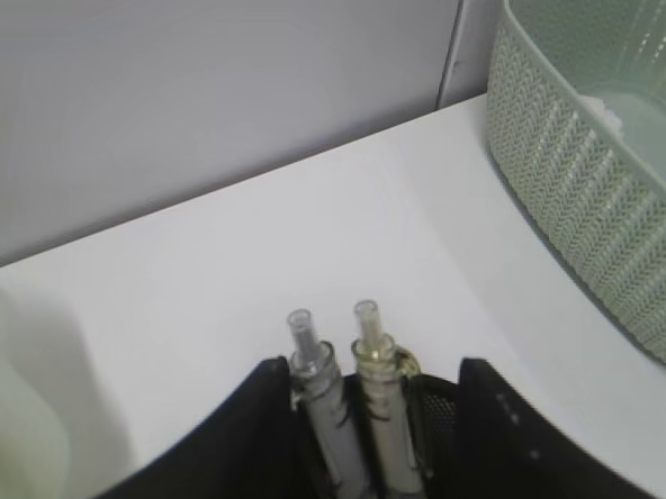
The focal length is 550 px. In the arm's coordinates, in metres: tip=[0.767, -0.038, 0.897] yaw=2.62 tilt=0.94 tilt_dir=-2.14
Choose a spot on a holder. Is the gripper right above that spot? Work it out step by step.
Holder: pixel (596, 197)
Spot straight below the gripper: (348, 490)
Offset right in the image ≈ 0.098 m
Offset up in the image ≈ 0.106 m
Image right, in the arm's axes = (cos(yaw), sin(yaw)) = (cos(2.62), sin(2.62)) = (-0.867, 0.498)
Image up, in the arm's axes = (-sin(yaw), cos(yaw)) = (-0.498, -0.867)
Move = offset right × image right + offset up × image up = 0.098 × (-0.867, 0.498) + 0.106 × (-0.498, -0.867) = (-0.138, -0.043) m
Target = tip + move = (0.767, -0.038) + (-0.138, -0.043) = (0.629, -0.081) m
Length of the move = √((-0.138)² + (-0.043)²) = 0.145 m
Lined up (within 0.02 m)? 0.145 ≥ 0.02, so no
